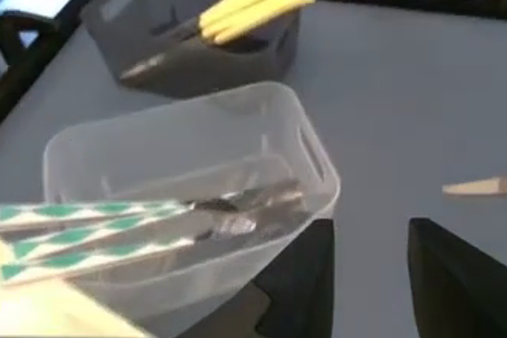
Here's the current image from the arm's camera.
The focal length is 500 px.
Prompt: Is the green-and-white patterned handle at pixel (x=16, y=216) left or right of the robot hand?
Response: left

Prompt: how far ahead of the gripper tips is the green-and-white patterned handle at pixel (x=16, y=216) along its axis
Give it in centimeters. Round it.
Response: around 18 centimeters

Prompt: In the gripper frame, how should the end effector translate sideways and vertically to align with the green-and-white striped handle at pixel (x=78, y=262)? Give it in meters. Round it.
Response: left: 0.16 meters, then down: 0.11 meters

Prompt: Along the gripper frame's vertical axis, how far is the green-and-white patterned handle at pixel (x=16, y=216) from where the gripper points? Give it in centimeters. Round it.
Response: down: 9 centimeters

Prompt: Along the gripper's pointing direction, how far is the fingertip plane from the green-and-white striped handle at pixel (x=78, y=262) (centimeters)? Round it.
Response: around 16 centimeters

